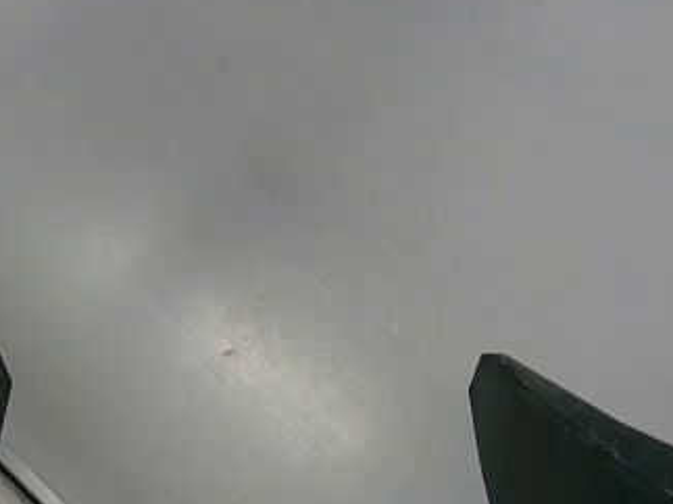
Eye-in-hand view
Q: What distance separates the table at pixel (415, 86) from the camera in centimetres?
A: 46.4
